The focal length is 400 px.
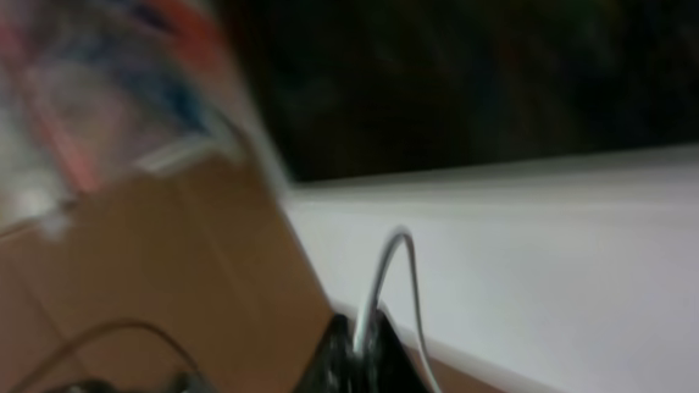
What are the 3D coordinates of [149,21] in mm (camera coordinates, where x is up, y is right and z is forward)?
(453, -517, 1019)

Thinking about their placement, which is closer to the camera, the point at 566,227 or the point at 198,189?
the point at 566,227

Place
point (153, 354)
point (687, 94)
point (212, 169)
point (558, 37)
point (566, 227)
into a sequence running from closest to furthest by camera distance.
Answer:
point (687, 94) → point (558, 37) → point (566, 227) → point (153, 354) → point (212, 169)

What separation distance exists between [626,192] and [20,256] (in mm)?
1098

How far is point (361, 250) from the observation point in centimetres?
90.5

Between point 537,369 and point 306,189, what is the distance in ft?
2.069

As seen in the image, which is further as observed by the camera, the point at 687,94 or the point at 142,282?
the point at 142,282

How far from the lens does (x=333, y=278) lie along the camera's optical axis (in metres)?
1.124

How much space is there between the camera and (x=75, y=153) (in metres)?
0.918

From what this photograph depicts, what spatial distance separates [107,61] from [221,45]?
0.274 metres

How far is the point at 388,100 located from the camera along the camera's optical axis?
2.099ft

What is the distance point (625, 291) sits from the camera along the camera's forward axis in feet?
1.476

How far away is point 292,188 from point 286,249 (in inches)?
8.52

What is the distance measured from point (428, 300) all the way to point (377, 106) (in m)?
0.397

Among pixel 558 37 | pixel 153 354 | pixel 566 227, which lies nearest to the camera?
pixel 558 37

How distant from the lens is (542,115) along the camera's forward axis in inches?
17.77

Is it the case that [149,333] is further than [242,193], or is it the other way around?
[242,193]

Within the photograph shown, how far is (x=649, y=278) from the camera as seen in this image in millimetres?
422

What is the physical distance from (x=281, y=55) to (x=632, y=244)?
2.260 ft

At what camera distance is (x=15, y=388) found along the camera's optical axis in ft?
2.716

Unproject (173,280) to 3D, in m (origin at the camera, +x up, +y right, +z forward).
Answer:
(-0.215, -0.452, 1.014)

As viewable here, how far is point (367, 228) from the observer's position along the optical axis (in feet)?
2.750

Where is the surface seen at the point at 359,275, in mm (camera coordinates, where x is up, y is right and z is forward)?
(-195, 24, 981)
